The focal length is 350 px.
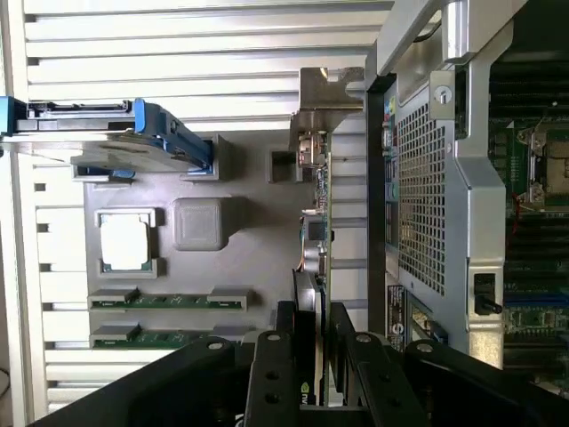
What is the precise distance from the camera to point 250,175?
329mm

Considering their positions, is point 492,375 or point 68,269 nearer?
point 492,375

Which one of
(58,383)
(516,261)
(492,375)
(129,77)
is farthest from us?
(58,383)

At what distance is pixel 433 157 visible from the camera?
203mm

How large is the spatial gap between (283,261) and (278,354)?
23.6cm

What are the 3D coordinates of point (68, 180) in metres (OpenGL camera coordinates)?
(-0.212, 0.037, -0.340)

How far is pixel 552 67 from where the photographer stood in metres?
0.297

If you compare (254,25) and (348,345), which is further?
(254,25)

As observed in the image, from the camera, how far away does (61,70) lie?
33.4 cm

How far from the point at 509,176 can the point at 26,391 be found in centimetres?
51.2

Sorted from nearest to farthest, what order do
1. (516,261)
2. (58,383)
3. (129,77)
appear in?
(516,261), (129,77), (58,383)

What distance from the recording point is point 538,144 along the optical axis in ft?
0.976

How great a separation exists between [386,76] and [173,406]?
0.860 ft

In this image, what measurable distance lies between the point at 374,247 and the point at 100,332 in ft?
0.870

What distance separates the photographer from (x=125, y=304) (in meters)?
0.315

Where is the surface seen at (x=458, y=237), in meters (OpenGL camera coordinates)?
(0.086, -0.010, -0.172)

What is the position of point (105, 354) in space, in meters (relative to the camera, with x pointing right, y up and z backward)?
(-0.181, -0.138, -0.350)

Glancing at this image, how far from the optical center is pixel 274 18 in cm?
32.2

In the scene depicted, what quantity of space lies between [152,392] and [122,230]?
0.881 feet

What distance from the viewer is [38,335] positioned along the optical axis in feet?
1.154

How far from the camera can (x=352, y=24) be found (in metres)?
0.320

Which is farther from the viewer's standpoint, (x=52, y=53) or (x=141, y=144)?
(x=52, y=53)

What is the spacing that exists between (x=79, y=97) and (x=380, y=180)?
29.8 cm
